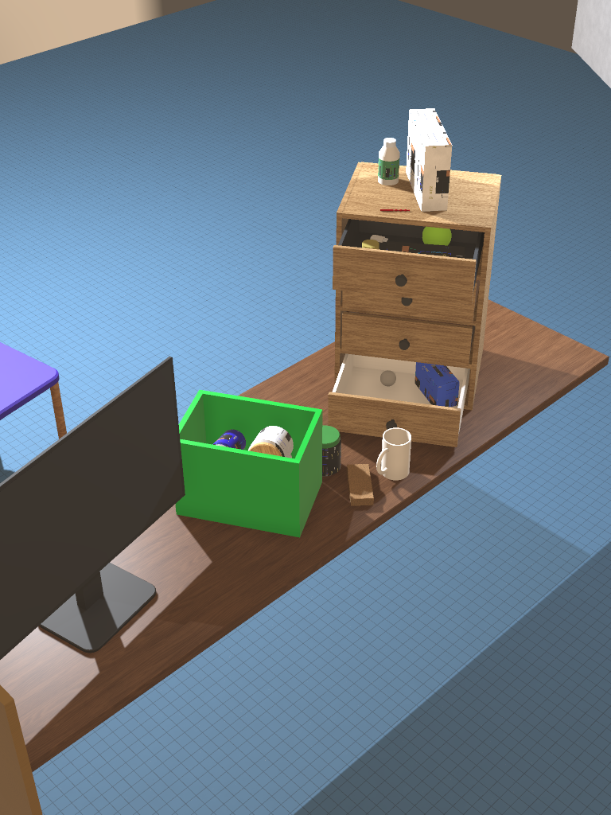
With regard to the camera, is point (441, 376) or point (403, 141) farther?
point (403, 141)

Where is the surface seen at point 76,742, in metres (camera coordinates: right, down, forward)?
(-0.588, 0.862, 2.932)

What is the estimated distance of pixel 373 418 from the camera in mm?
2837

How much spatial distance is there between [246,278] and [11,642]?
109.56 inches

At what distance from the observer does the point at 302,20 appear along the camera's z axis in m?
7.384

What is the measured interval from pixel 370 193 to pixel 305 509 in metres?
0.802

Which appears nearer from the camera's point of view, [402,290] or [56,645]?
[56,645]

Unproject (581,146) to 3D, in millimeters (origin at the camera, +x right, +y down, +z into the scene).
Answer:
(1405, -1328, 5810)

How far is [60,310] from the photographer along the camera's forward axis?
459.7cm

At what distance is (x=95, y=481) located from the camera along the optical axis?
7.441 feet

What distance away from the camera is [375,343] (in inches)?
114.48

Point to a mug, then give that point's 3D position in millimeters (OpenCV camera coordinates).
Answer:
[395,454], at (213, 113, 2711)

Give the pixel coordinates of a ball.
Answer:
(387,378)

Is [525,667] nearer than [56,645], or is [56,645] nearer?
[56,645]

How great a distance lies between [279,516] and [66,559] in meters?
0.521

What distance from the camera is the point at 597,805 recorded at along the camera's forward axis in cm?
277.7

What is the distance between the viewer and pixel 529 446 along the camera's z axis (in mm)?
3886

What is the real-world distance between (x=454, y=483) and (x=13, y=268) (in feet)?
7.324

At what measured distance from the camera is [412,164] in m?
2.798
